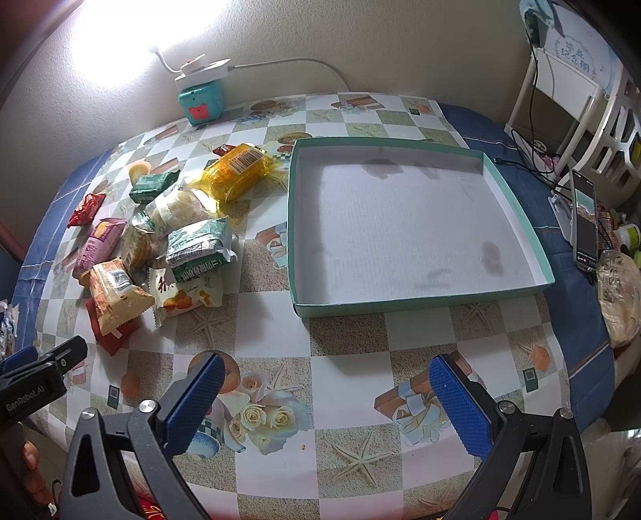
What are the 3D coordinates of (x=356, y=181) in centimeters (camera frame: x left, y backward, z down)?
(-4.0, -28.4, -12.4)

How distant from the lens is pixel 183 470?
14.2 cm

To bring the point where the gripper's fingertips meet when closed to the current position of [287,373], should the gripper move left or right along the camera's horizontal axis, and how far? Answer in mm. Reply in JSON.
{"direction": "left", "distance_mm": 32}

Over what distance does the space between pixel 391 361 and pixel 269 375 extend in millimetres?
102

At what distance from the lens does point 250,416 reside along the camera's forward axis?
0.567ft

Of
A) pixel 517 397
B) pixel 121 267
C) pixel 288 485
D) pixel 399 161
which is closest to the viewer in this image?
pixel 288 485

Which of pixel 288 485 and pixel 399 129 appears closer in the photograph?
pixel 288 485

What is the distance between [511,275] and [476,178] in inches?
6.57

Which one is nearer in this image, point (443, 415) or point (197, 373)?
point (197, 373)

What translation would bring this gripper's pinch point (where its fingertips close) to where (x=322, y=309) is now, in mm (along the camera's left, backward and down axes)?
(3, -60, -15)

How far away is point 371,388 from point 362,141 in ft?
0.956

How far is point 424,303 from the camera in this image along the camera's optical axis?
0.195 meters

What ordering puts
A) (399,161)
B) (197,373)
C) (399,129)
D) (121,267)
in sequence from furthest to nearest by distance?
(399,129), (399,161), (121,267), (197,373)

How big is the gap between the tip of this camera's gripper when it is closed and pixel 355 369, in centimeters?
7.5

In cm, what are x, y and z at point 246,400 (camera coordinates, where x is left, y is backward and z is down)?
(6.4, -18.0, 9.8)

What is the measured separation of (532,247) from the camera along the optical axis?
226 millimetres

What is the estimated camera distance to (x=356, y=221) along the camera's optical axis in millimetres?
255

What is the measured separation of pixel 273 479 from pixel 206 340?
136mm

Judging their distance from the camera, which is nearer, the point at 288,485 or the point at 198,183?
the point at 288,485

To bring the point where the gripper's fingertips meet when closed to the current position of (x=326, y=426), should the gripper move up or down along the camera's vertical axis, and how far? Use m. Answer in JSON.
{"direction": "down", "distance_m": 0.077}

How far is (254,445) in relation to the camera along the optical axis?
16.1 centimetres

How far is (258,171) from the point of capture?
0.904 feet

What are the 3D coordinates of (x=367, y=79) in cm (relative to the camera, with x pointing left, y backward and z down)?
(-9.4, -39.5, -44.1)

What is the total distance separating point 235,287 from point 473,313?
0.235 m

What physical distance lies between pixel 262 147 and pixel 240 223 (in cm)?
15.5

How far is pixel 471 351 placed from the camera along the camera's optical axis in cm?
19.4

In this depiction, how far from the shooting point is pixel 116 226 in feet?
0.800
